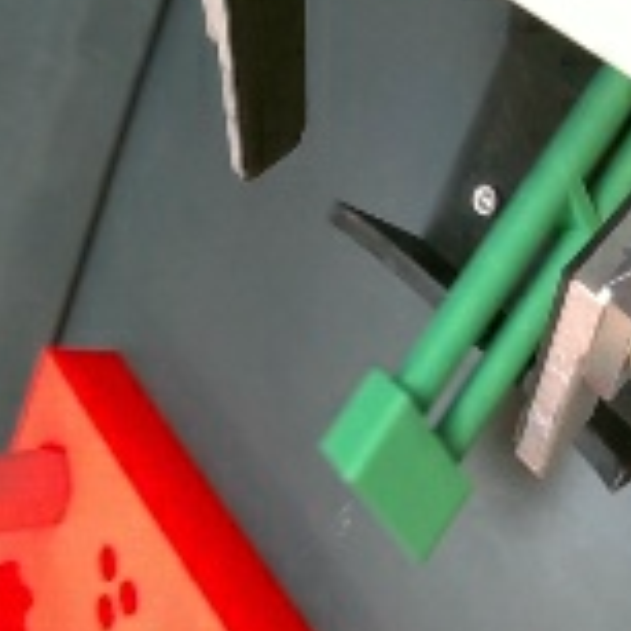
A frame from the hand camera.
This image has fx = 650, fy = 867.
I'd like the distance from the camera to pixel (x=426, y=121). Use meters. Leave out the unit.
0.301
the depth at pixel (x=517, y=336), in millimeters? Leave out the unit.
202
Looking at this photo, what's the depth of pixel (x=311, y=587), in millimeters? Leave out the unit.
324
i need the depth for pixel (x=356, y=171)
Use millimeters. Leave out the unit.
322
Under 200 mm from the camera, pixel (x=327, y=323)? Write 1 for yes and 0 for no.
0
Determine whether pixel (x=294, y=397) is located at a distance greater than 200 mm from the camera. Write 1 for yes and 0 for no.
1
